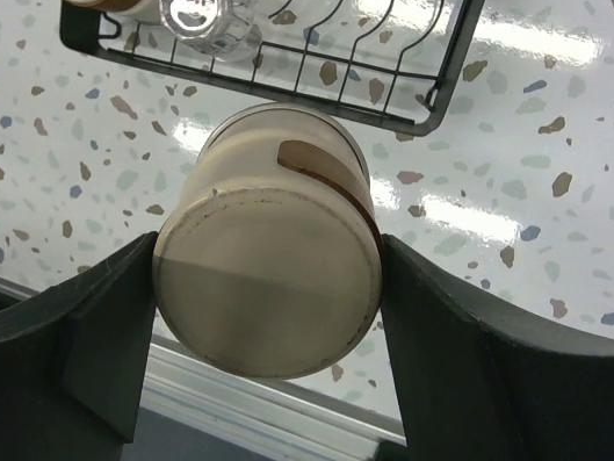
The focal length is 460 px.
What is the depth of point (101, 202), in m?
0.461
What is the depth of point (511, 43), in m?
0.336
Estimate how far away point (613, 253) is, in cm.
36.0
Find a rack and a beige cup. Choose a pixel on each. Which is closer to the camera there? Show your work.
Rack: pixel (370, 49), depth ≈ 35.8 cm
Beige cup: pixel (267, 272), depth ≈ 12.3 cm
Depths: 12.3 < 35.8
Closer to the camera: beige cup
